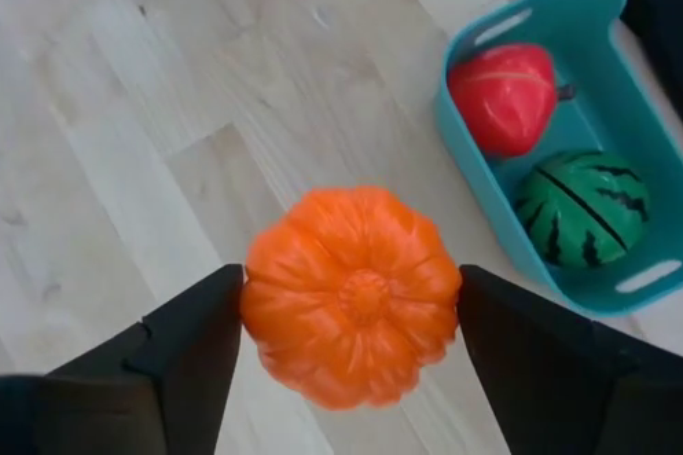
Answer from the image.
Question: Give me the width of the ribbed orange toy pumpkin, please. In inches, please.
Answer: 2.0 in

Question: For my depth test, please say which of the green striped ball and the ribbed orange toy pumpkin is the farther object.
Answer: the green striped ball

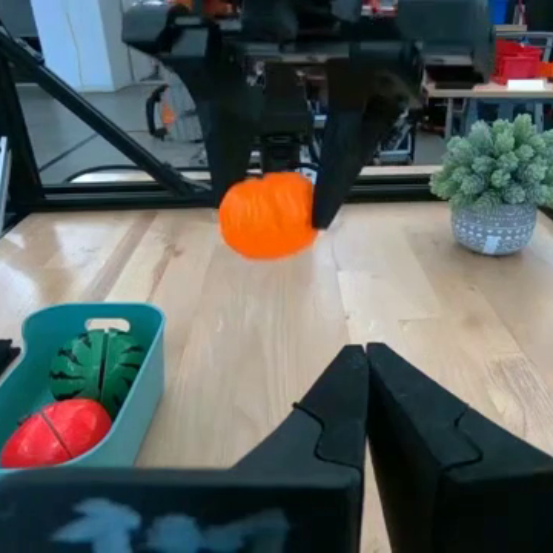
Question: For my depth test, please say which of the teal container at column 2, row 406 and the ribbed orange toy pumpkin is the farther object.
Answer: the teal container

